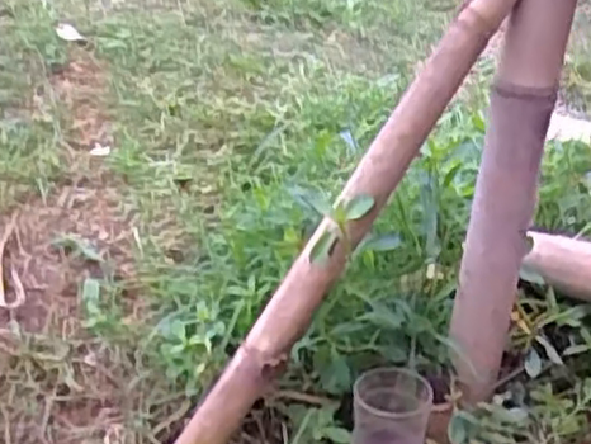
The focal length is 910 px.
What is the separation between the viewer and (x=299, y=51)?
1542 millimetres

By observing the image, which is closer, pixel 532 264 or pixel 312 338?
pixel 312 338

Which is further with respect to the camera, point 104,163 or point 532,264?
point 104,163

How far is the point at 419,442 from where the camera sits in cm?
80.0

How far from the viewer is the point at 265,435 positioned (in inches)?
34.92

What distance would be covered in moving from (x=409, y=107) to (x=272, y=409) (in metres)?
0.349

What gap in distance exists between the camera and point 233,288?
2.952ft

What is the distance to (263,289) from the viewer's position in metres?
0.911

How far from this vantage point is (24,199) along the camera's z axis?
1104 millimetres

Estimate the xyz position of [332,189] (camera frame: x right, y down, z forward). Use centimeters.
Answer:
(4.7, -4.1, 113.7)

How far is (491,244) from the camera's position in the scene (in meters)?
0.841

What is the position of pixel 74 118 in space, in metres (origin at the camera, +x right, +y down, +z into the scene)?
(-0.309, -0.145, 1.293)

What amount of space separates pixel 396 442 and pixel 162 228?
1.322 ft

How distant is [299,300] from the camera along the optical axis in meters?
0.783

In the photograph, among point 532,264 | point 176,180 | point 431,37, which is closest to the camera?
point 532,264

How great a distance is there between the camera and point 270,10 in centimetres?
171.1

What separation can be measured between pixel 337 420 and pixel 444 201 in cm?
25.4

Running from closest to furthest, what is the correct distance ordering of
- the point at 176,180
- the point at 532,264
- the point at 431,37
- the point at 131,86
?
the point at 532,264 → the point at 176,180 → the point at 131,86 → the point at 431,37

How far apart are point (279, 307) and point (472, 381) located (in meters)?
0.227

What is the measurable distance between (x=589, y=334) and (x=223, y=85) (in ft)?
2.301

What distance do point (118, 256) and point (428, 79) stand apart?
1.426 ft

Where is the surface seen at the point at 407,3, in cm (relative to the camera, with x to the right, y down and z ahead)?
(21.3, -41.7, 171.2)

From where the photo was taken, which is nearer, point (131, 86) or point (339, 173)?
point (339, 173)
